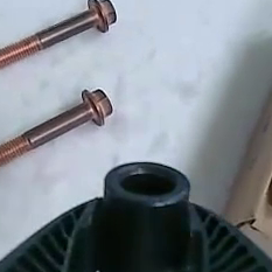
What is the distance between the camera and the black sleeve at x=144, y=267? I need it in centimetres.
approximately 12.6 centimeters
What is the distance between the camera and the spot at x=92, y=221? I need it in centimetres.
approximately 12.7 centimeters
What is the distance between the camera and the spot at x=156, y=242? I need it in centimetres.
approximately 12.3 centimeters
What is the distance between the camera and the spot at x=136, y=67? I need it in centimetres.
approximately 30.9 centimeters
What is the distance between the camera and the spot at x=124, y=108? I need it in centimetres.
approximately 29.5 centimeters
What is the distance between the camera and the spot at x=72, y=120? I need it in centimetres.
approximately 27.2 centimeters
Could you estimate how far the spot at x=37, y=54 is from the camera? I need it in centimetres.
approximately 30.2 centimeters
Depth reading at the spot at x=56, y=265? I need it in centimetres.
approximately 10.9 centimeters
